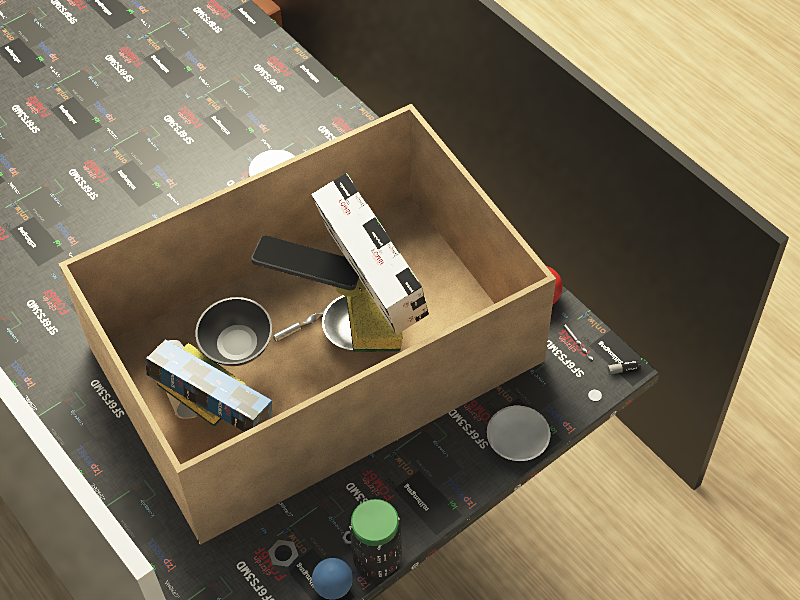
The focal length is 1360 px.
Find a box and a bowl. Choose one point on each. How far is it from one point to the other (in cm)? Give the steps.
Box: pixel (371, 253), depth: about 190.2 cm
Bowl: pixel (518, 433), depth: about 205.3 cm
Offset across the image: about 34.4 cm
Depth offset = 205.3 - 190.2 = 15.1 cm
Straight-line distance = sqrt(offset across the image^2 + depth offset^2) = sqrt(34.4^2 + 15.1^2) = 37.6 cm
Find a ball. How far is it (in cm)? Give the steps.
Pixel: (332, 578)
Opposite edges: (318, 564), (346, 593)
Apparent size = sqrt((346 - 318)^2 + (593 - 564)^2) = 40 px
Physical size: about 5.5 cm
Distance = focal length * physical size / apparent size = 1360 * 5.5 / 40 = 187.0 cm
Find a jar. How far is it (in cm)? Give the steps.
Pixel: (376, 538)
Opposite edges: (351, 539), (400, 537)
Apparent size = sqrt((400 - 351)^2 + (539 - 537)^2) = 49 px
Physical size: about 6.7 cm
Distance = focal length * physical size / apparent size = 1360 * 6.7 / 49 = 186.0 cm
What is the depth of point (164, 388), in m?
2.014
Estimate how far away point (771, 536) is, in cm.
265.9
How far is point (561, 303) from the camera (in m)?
2.194
